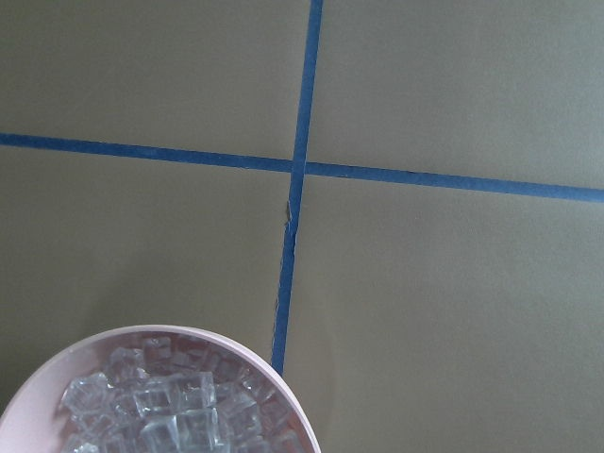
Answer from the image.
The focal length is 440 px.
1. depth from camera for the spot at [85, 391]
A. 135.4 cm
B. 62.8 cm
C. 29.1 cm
C
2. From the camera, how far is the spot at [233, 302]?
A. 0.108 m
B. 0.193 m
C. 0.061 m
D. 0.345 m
D
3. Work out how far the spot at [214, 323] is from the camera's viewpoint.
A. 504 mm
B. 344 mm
B
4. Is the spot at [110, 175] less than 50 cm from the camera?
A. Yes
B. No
A
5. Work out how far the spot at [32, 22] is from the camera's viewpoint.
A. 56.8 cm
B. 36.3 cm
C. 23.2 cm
B
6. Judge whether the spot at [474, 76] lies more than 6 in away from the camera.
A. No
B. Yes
B
